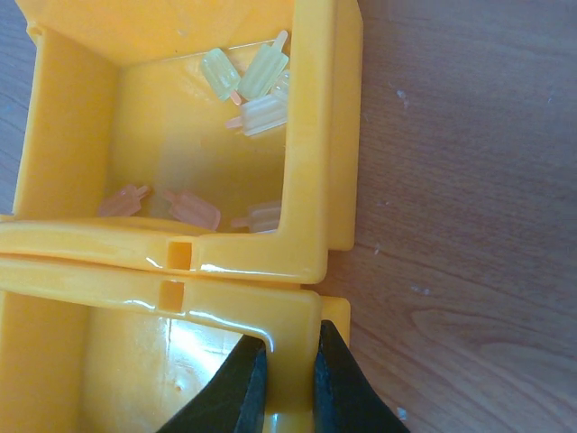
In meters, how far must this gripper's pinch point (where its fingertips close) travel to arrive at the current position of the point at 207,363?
0.084

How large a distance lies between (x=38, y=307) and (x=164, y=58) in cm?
14.4

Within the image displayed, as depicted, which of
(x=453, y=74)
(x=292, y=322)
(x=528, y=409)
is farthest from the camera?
(x=453, y=74)

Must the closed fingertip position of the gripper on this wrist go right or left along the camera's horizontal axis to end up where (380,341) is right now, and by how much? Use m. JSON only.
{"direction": "right", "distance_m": 0.035}

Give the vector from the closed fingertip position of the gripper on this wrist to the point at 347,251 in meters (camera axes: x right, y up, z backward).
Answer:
(0.024, 0.019, -0.056)

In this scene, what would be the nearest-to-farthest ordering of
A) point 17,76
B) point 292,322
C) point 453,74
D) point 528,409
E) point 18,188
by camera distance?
point 292,322 < point 528,409 < point 453,74 < point 18,188 < point 17,76

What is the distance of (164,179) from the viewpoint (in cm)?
19.1

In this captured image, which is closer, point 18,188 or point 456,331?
point 456,331

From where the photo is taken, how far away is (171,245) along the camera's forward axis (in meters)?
0.092

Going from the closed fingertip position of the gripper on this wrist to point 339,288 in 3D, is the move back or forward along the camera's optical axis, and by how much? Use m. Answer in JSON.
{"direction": "forward", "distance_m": 0.055}

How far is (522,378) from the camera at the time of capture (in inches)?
4.85

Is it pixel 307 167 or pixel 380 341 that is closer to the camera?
pixel 307 167

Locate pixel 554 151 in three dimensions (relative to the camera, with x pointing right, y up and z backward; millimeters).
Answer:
(98, 24, -129)

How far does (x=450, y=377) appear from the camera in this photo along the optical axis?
0.430 feet

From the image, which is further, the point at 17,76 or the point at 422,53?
the point at 17,76

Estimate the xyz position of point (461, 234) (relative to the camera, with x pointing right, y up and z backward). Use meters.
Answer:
(0.067, -0.007, -0.136)

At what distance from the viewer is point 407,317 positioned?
0.139 meters

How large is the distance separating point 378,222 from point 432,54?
0.075 meters

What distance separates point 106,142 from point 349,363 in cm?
19.4

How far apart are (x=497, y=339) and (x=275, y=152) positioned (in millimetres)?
117

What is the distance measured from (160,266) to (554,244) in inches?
5.22

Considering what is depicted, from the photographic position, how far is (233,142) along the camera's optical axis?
17.5 centimetres

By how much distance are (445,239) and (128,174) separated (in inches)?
6.64

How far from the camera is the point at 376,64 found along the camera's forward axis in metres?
0.157

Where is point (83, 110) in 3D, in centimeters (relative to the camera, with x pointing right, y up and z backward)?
(-11.3, 5.8, -19.3)

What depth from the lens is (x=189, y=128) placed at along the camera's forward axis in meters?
0.187

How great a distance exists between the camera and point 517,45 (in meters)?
0.138
